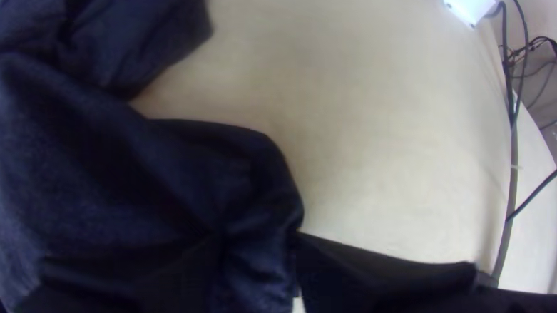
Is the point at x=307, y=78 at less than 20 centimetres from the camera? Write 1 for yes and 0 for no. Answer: 1
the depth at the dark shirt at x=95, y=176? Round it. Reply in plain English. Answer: The scene depth at the dark shirt at x=95, y=176 is 10 centimetres.
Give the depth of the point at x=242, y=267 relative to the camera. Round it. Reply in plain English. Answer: Looking through the camera, the point at x=242, y=267 is about 10 centimetres away.
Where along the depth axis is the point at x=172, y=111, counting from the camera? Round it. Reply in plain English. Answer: The photo places the point at x=172, y=111 at a depth of 12 centimetres.
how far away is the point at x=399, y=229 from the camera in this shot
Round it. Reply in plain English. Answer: In this image, the depth of the point at x=399, y=229 is roughly 13 centimetres.
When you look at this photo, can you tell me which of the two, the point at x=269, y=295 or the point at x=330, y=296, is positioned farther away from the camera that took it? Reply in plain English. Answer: In this photo, of the point at x=269, y=295 and the point at x=330, y=296, the more distant one is the point at x=269, y=295.
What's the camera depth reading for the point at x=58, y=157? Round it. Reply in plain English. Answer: The scene depth at the point at x=58, y=157 is 9 centimetres.
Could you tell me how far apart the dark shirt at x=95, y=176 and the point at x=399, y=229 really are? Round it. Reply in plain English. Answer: The Euclidean distance from the dark shirt at x=95, y=176 to the point at x=399, y=229 measures 17 centimetres.
